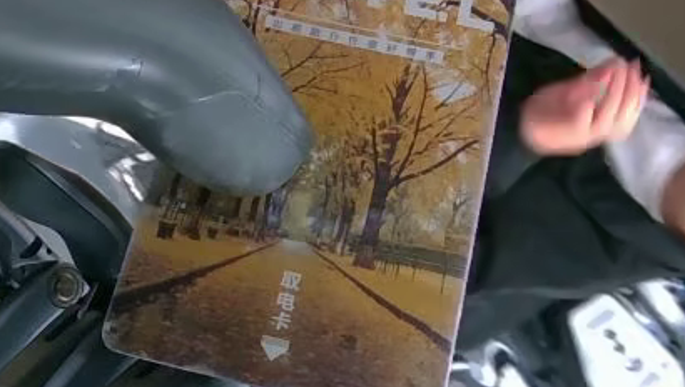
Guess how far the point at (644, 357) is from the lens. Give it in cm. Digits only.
202.7
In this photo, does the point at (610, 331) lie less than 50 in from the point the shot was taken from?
no
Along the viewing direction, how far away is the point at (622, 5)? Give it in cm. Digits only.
38.2
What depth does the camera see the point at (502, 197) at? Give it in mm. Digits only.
939
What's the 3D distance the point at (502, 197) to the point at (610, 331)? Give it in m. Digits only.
1.303
